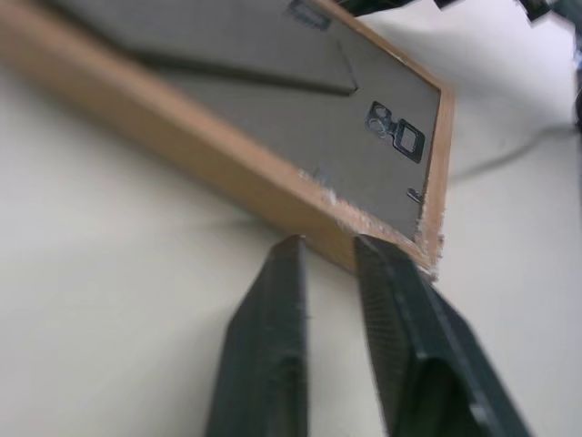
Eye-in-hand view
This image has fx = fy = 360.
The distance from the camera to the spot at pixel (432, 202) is 14.4 cm.
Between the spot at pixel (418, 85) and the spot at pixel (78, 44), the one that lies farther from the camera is the spot at pixel (418, 85).
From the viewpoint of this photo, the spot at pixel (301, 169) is 11.5 cm away.
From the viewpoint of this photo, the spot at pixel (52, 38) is 9.3 cm away.
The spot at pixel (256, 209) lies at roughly 11.5 cm from the camera.
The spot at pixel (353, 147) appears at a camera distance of 13.5 cm.
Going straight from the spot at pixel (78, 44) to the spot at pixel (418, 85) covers 16.8 cm.
